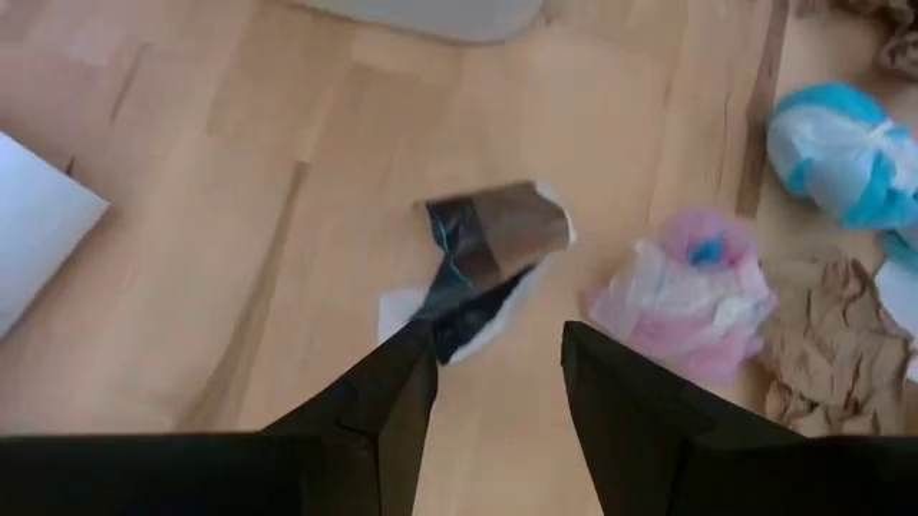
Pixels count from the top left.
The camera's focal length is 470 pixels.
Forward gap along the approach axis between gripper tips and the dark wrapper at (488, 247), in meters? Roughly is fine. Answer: 0.04 meters.
